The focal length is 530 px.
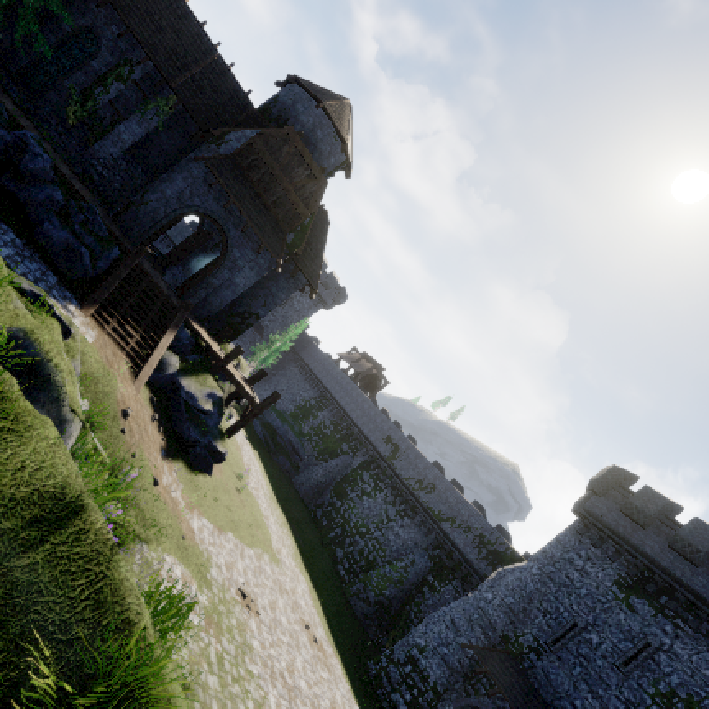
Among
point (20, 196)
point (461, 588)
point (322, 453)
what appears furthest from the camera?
point (322, 453)

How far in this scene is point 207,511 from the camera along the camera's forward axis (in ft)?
69.4

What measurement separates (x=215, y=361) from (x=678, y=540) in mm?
22309

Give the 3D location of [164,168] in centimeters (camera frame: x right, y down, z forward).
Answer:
(-941, -920, 2448)

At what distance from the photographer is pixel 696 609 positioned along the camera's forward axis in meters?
24.5

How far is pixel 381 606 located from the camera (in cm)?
3482

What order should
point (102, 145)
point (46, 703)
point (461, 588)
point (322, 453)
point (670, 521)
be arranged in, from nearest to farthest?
point (46, 703), point (102, 145), point (670, 521), point (461, 588), point (322, 453)

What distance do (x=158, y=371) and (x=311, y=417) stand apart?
123ft

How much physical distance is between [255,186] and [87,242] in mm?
8473

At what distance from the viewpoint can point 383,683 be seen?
27.2 metres

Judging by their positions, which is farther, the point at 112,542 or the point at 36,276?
the point at 36,276

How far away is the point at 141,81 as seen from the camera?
22.9 metres

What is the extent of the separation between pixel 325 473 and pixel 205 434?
1015 inches

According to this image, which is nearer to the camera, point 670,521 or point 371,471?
point 670,521

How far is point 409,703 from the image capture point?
26.4m

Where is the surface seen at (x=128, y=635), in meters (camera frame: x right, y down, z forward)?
(-2.15, 2.64, 4.86)

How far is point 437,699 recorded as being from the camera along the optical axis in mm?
26579

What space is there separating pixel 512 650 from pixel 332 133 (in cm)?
2710

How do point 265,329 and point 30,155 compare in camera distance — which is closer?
point 30,155

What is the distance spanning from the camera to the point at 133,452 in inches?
634

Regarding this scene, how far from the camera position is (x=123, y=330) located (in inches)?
739

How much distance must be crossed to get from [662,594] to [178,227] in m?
53.6

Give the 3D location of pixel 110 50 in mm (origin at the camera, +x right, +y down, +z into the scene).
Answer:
(-11092, -13827, 21993)
